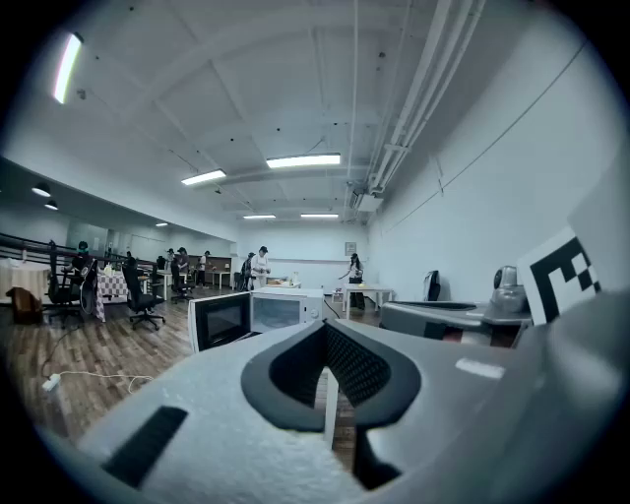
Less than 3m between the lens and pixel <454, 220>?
yes
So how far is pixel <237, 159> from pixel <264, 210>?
2.39m
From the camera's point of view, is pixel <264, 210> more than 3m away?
yes
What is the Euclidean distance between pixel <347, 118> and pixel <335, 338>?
3.10m
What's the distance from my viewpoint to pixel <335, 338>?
0.09m
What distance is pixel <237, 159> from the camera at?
3.08m
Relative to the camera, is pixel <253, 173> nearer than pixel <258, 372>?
no
